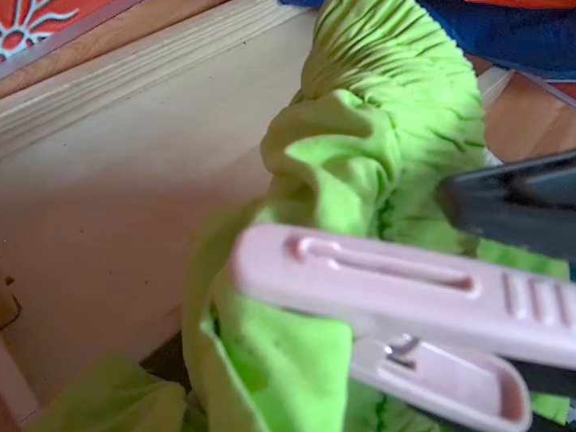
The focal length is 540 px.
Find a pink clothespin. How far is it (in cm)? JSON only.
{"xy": [439, 316], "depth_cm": 9.4}
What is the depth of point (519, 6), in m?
0.49
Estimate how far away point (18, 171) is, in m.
0.45
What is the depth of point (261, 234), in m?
0.10
